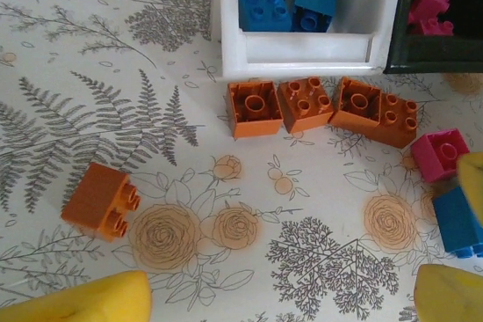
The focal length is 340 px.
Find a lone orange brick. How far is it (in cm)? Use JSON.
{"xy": [99, 201], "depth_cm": 16.8}
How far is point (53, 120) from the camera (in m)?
0.21
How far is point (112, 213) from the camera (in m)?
0.17
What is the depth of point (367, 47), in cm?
24.4
